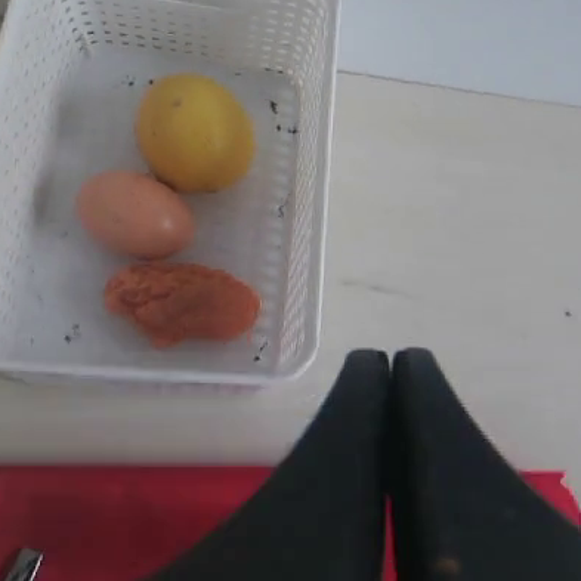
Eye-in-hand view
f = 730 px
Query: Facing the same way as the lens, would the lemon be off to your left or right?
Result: left
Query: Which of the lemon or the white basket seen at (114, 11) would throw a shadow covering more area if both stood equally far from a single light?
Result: the white basket
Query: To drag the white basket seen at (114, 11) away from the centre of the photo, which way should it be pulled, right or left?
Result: left
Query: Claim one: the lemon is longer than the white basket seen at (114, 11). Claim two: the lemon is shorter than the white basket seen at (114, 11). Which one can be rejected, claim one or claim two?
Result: claim one
